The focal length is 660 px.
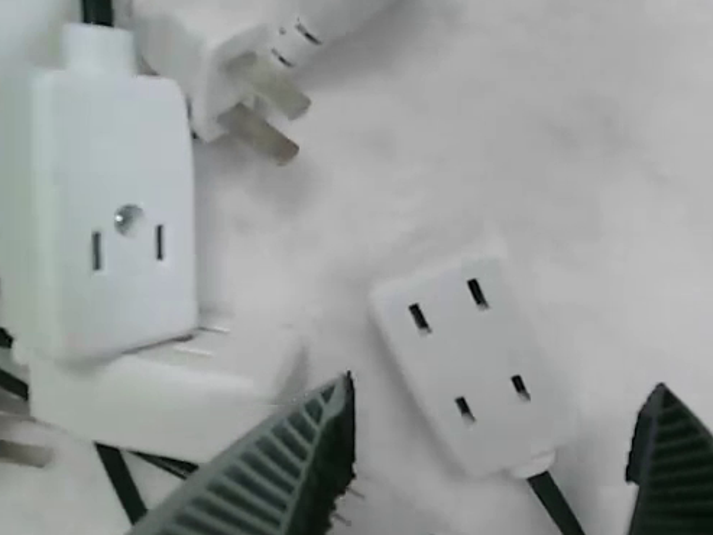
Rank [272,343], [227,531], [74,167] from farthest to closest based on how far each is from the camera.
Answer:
[272,343] > [74,167] > [227,531]

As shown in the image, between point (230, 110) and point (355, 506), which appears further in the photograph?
point (355, 506)

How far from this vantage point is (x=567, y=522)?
14.7 centimetres

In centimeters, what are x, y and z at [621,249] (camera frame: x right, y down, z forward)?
(5.1, -0.3, 12.5)

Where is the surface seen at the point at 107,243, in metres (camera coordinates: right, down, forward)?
(-0.044, -0.004, 0.118)

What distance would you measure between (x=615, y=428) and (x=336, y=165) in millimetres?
81

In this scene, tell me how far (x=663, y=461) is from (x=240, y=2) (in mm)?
105

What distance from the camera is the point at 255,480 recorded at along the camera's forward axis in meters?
0.097

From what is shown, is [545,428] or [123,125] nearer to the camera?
[123,125]

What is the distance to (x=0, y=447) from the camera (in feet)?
0.506

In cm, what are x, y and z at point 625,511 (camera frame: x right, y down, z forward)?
(6.0, 5.5, 14.6)

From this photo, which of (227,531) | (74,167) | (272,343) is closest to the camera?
(227,531)

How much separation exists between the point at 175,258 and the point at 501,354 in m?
0.068

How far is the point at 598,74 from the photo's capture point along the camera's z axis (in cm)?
11.5

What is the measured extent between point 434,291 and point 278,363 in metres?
0.035

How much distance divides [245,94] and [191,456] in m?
0.068

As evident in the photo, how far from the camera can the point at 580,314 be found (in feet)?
0.429

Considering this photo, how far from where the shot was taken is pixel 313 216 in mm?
130

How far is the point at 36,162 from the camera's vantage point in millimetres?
110

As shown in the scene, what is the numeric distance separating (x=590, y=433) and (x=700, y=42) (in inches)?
3.14

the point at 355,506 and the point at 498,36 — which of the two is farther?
the point at 355,506

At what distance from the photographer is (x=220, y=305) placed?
138 millimetres

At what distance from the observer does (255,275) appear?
0.135 meters
